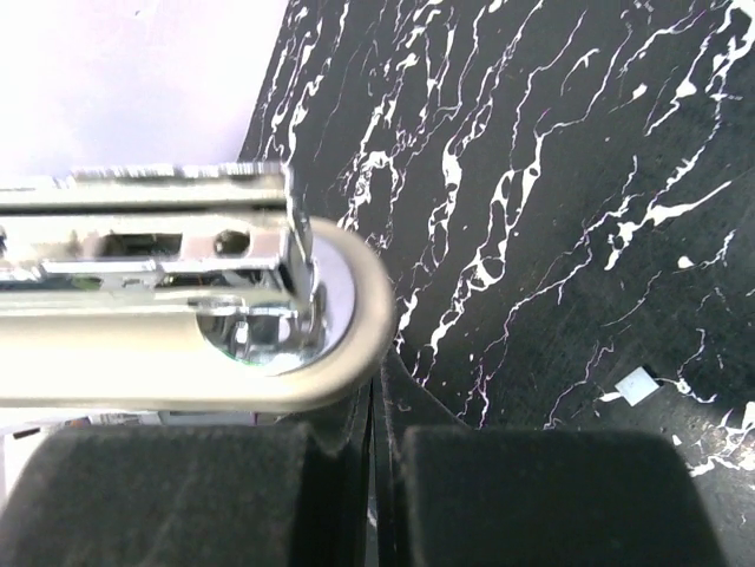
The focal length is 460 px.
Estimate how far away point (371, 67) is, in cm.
39.2
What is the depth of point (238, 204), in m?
0.08
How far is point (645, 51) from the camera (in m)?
0.23
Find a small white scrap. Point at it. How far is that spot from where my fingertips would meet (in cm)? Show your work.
Where the fingertips would meet: pixel (373, 349), depth: about 14.9 cm
Small white scrap: pixel (638, 384), depth: about 22.4 cm
Ahead = object depth - fingertip depth = 22.4 - 14.9 = 7.5 cm
Right of the fingertips: about 12.9 cm
Down from the fingertips: about 2.7 cm
Total distance = sqrt(ahead^2 + right^2 + down^2) = sqrt(7.5^2 + 12.9^2 + 2.7^2) = 15.2 cm
